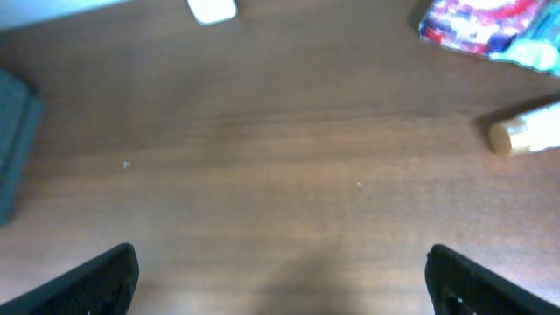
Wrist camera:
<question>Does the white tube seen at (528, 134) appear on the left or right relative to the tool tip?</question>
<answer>right</answer>
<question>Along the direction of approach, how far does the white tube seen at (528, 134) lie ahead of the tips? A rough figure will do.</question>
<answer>27 centimetres along the approach axis.</answer>
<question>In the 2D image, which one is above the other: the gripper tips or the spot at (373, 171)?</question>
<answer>In the 2D image, the spot at (373, 171) is above the gripper tips.</answer>
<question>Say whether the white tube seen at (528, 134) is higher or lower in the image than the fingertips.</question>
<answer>The white tube seen at (528, 134) is higher in the image.</answer>
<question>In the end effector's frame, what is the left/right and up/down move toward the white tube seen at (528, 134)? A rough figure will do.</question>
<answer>You'd move 32 centimetres to the right and 5 centimetres down.</answer>
